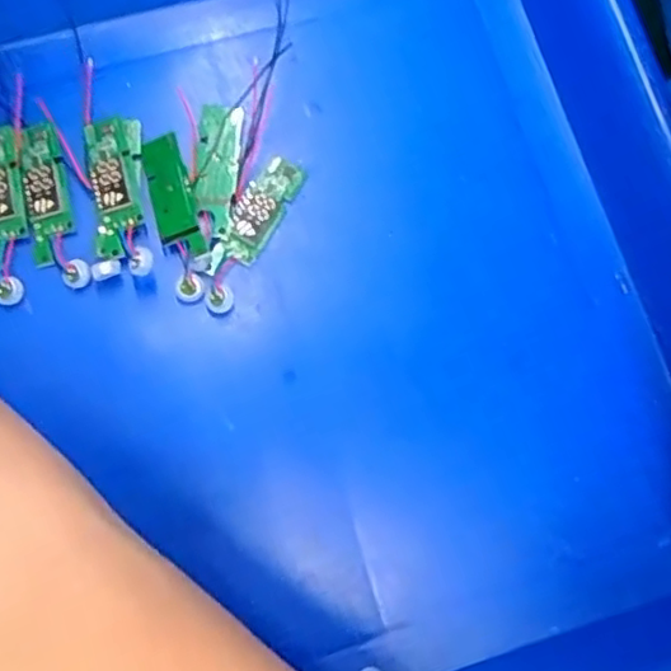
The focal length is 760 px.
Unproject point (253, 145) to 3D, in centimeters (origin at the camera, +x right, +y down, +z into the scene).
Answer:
(-2.5, -5.7, 22.6)

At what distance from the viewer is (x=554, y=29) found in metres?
0.247

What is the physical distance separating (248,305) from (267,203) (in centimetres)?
3.2

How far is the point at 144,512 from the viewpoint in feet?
0.712

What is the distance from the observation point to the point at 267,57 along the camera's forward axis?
23.7 centimetres

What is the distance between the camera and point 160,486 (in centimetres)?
22.0

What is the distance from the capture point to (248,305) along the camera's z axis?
230mm

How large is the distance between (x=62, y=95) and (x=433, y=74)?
117mm

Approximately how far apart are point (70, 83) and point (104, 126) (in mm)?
21

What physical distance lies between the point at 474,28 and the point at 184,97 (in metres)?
0.098

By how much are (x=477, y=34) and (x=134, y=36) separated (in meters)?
0.111

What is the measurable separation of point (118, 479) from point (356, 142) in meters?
0.125

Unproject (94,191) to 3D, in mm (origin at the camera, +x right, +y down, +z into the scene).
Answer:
(-70, -42, 216)

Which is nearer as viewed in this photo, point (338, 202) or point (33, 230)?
point (33, 230)

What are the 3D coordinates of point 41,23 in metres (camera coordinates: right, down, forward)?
(-0.090, -0.095, 0.225)

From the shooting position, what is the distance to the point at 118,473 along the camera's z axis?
0.219 m

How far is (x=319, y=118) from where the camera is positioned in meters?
0.233

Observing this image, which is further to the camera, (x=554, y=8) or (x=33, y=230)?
(x=554, y=8)

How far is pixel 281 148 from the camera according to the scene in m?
0.228

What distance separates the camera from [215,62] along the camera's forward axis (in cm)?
23.5

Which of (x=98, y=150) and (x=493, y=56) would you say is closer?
(x=98, y=150)
